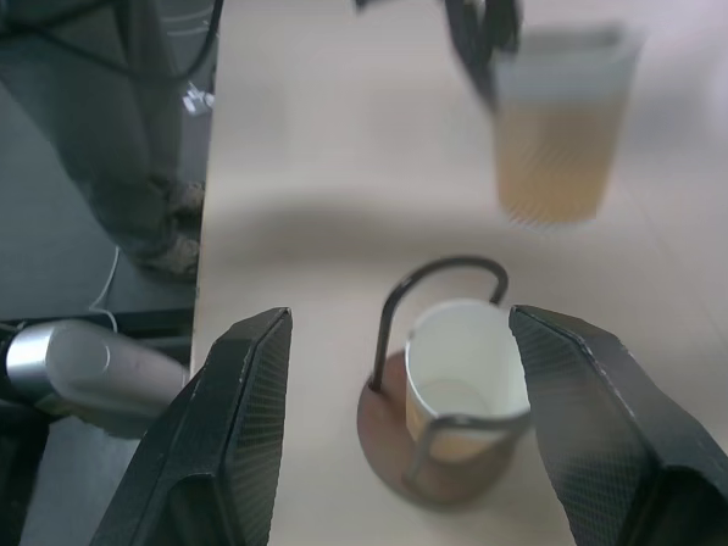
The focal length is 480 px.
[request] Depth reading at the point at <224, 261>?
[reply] I'd say 38.6 cm.
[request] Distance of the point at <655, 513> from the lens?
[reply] About 6.1 cm.
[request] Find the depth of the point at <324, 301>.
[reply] Estimated at 36.6 cm.
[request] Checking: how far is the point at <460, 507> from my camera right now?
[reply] About 28.4 cm.
